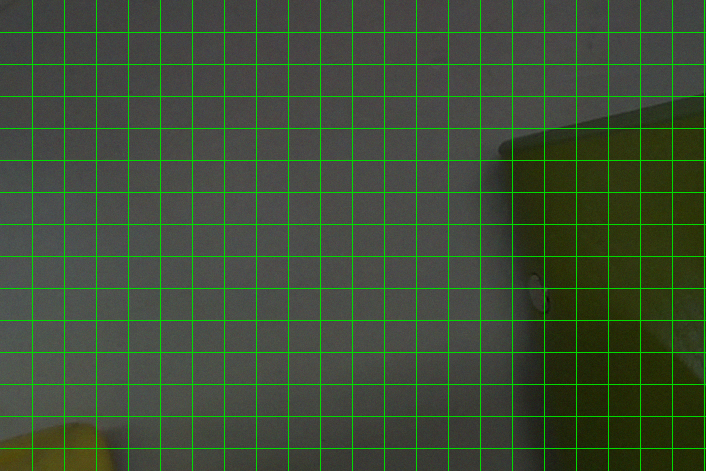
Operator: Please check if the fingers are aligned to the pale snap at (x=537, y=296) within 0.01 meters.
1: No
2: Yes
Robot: 1
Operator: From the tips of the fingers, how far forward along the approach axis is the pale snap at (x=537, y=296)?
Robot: 0.006 meters
